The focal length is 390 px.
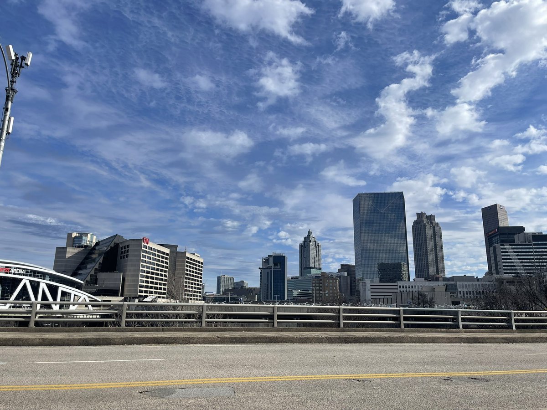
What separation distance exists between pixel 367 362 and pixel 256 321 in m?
7.38

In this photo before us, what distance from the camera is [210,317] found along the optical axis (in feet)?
83.4

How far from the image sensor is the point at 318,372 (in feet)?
28.9

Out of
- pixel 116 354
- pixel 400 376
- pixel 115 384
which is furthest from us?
pixel 116 354

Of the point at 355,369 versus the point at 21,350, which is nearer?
the point at 355,369

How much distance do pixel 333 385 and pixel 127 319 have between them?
1068 centimetres

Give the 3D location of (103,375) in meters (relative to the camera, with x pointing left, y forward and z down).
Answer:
(3.45, 7.95, 3.45)

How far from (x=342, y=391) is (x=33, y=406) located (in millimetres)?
4950

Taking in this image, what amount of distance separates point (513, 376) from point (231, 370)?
255 inches

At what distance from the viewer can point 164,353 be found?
11.3m

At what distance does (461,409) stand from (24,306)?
68.5 m

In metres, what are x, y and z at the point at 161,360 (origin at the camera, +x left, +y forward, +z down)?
(2.86, 9.98, 3.95)

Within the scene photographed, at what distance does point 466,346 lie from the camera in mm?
15750

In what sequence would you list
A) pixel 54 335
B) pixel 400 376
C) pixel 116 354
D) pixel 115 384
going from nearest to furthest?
pixel 115 384, pixel 400 376, pixel 116 354, pixel 54 335

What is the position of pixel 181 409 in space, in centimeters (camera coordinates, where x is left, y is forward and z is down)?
(135, 575, 300)

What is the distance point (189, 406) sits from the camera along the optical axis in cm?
593

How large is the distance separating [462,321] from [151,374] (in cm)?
1771

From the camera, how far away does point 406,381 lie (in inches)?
315

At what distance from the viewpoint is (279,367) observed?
9.28 m

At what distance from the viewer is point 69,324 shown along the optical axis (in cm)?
2877

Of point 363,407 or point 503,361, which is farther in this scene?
point 503,361

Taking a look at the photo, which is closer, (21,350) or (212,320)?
(21,350)

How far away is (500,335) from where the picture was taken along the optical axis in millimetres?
18859
